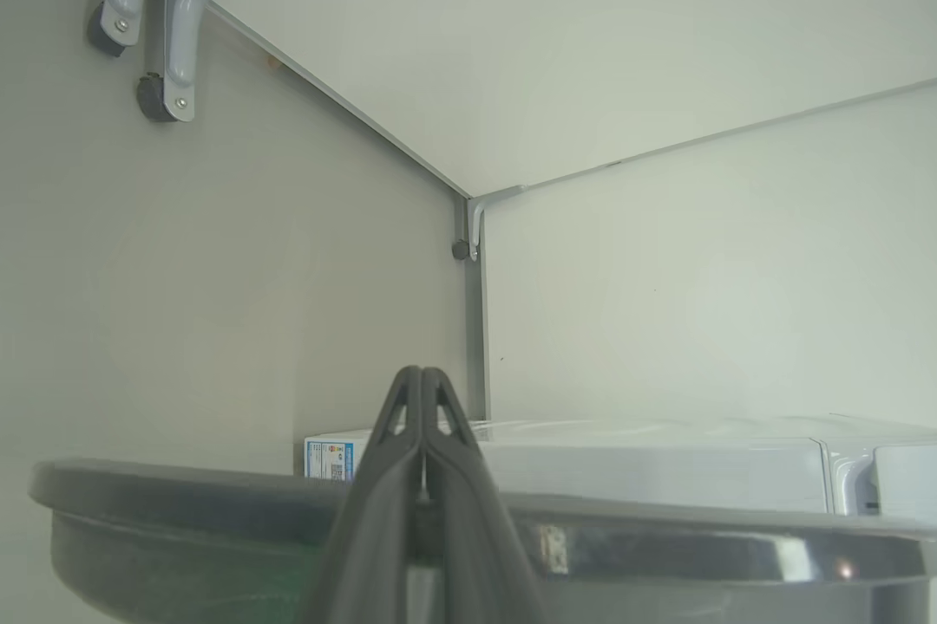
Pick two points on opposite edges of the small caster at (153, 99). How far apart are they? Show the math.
True span ≈ 5.7 cm
Endpoints: (145, 76), (161, 122)
Span in pixels = √((161 − 145)² + (122 − 76)²) = 49 px
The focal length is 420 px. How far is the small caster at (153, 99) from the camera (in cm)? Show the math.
Depth = focal length × true span / span in pixels = 420 × 5.7 / 49 = 48.9 cm
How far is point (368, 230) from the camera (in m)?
0.87
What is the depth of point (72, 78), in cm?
45.6
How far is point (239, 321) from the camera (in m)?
0.61
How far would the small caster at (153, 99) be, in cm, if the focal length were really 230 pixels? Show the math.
Depth = focal length × true span / span in pixels = 230 × 5.7 / 49 = 26.8 cm
